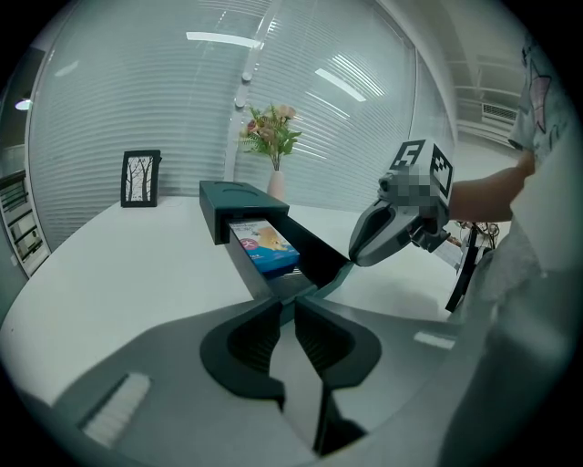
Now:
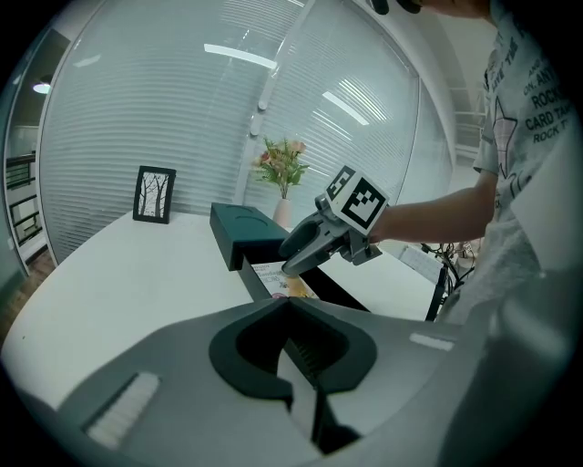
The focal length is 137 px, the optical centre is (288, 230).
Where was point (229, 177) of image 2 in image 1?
[217, 154]
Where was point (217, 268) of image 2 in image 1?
[203, 244]
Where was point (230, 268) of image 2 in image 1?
[216, 242]
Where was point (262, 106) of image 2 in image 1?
[247, 77]
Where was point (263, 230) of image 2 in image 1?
[252, 199]
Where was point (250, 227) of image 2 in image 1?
[237, 198]
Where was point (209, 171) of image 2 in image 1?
[196, 151]
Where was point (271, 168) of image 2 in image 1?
[259, 137]
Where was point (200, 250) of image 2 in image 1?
[187, 228]
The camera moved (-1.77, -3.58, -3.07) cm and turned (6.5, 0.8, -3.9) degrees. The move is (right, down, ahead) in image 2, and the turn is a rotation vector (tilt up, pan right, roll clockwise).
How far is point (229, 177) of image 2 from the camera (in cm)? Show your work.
Match in image 1: (217, 154)
Lens distortion: too large to triangulate
Depth ≈ 46.6 cm
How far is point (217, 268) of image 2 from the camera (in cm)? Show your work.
Match in image 1: (203, 244)
Lens distortion: too large to triangulate
Depth ≈ 24.4 cm
